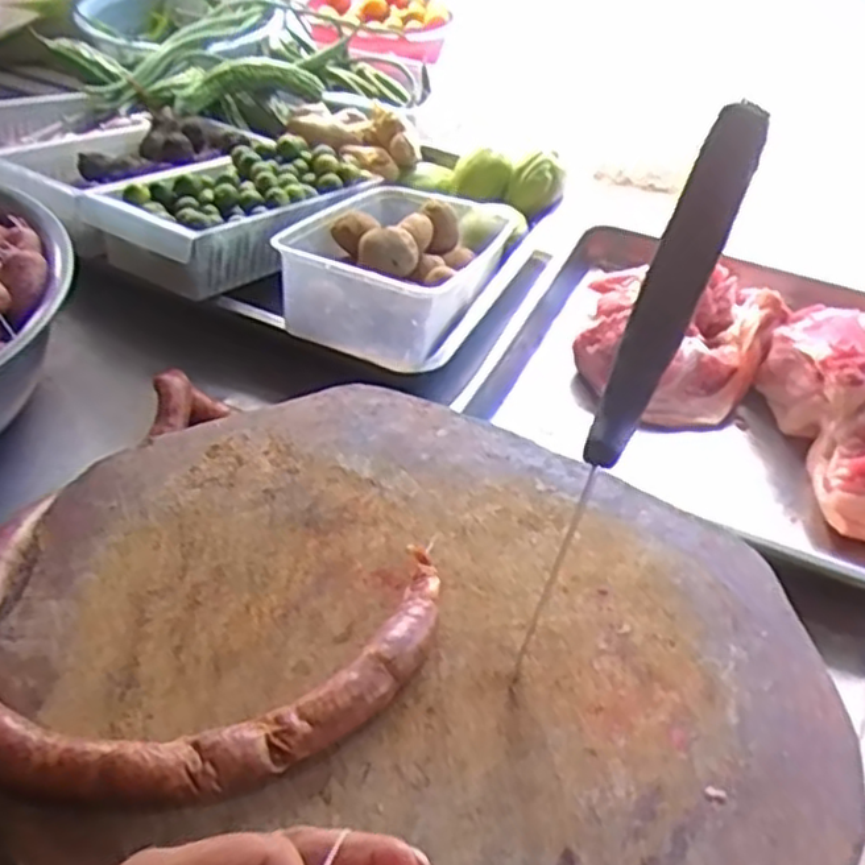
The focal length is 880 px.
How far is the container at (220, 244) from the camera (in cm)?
85.4
